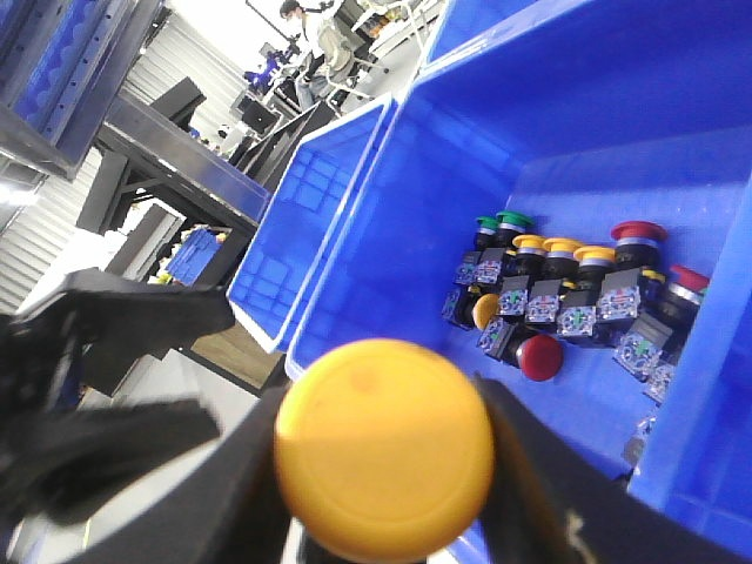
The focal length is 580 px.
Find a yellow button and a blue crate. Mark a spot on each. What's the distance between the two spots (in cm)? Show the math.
Yellow button: at (384, 440), depth: about 9.7 cm
Blue crate: at (283, 264), depth: about 103.5 cm
Gap in the image plane: about 16.4 cm
Depth gap = 103.5 - 9.7 = 93.8 cm
Total distance = sqrt(gap in the image plane^2 + depth gap^2) = sqrt(16.4^2 + 93.8^2) = 95.2 cm
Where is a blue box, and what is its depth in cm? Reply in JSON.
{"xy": [593, 114], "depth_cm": 48.7}
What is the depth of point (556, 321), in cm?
47.0
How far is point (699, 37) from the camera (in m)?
0.351
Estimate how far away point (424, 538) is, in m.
0.090
